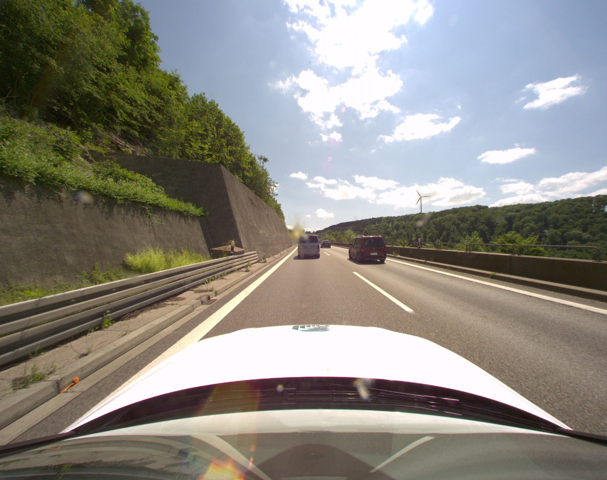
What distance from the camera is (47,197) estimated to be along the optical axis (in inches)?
190

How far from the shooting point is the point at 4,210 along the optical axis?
402cm

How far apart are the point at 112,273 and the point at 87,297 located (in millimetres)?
2849

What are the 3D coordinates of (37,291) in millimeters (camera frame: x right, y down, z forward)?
(-3734, 723, 3135)

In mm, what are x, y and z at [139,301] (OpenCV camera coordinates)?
(-3311, 1224, 4471)

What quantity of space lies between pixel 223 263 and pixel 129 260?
305 cm

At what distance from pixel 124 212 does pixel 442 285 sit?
10.3 meters

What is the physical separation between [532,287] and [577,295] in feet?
3.77

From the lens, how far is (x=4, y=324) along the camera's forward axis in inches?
96.1

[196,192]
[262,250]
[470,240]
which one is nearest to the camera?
[196,192]

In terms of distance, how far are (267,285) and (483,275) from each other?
27.7 feet

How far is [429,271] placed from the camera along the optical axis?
1091 centimetres

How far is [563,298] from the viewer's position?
5.72m

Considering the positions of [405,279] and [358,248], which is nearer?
[405,279]

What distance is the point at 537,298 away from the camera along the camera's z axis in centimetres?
585

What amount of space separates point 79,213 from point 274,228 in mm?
22605

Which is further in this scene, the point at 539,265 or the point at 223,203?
the point at 223,203

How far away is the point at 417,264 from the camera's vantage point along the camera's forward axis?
13773 mm

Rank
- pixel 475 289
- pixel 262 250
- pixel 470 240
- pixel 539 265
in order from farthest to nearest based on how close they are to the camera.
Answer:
pixel 470 240 > pixel 262 250 > pixel 539 265 > pixel 475 289

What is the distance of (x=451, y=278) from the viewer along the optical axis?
8.96 metres

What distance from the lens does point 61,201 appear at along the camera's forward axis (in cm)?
509

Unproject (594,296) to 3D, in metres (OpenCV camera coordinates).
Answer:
(6.95, 1.39, 5.50)

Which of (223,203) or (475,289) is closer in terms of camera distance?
(475,289)
